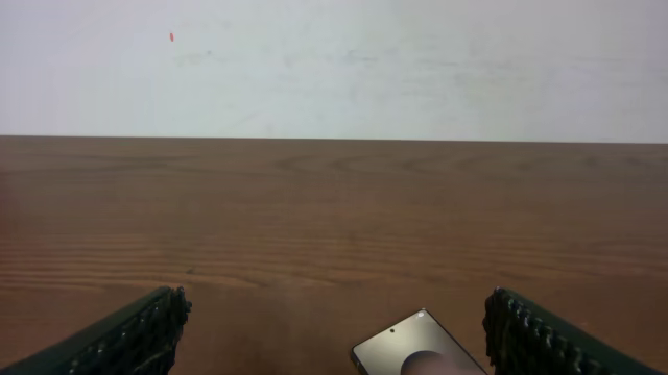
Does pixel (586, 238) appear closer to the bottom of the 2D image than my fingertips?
no
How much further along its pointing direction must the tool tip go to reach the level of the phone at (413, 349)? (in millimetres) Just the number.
105
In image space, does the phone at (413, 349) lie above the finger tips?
no
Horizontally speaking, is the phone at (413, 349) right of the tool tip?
yes
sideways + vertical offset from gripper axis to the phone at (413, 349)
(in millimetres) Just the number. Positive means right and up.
59, -150
